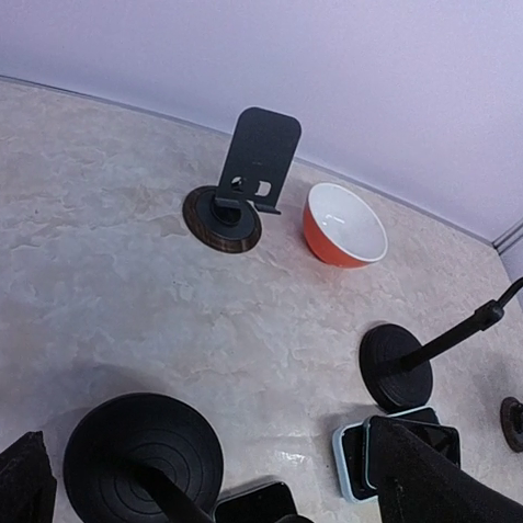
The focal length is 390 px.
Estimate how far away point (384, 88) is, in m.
0.50
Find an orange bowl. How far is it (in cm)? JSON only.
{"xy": [344, 232], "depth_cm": 47.8}
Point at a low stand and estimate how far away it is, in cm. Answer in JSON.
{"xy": [394, 361], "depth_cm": 39.1}
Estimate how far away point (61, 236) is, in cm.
34.5
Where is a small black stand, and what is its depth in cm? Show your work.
Location: (220, 218)
Opposite edges: (207, 244), (290, 117)
Apparent size = sqrt((290 - 207)**2 + (244 - 117)**2) = 152 px
Real size ~ 15.4 cm
Depth = focal length * real size / apparent size = 390 * 15.4 / 152 = 39.5 cm
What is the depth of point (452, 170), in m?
0.61
